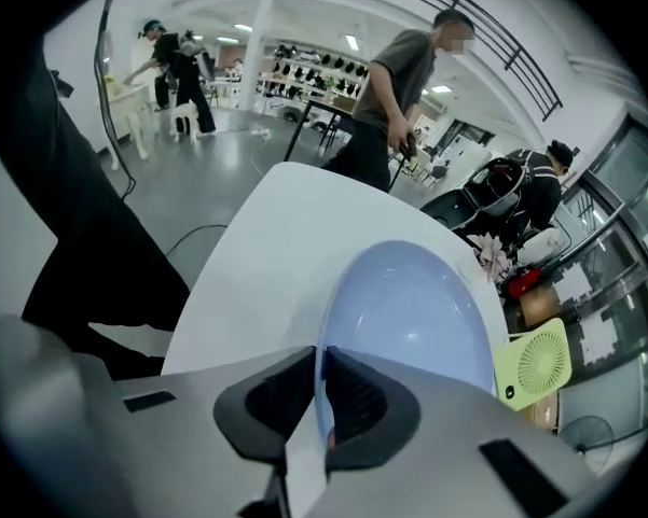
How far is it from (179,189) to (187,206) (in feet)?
0.91

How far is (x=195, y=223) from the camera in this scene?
991mm

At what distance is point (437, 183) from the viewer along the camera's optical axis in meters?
4.24

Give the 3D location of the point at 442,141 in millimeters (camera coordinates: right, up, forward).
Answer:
(4805, 4868, 5075)

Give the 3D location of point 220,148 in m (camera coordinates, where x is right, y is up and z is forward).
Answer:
(-1.242, 1.363, 1.597)

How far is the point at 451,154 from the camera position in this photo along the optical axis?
14.728ft

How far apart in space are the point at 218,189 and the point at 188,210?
33.8 cm

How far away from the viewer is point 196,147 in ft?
4.89

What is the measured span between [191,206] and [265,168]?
0.88 metres

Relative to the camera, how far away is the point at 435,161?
485.2 centimetres

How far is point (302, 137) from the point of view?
2.46 meters

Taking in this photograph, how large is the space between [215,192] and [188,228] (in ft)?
1.44

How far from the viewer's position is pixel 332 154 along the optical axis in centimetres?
239.4

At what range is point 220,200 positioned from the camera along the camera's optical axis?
1.17 metres

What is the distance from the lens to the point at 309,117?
9.630 ft

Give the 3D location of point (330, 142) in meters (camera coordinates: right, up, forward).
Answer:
(0.114, 2.036, 2.553)
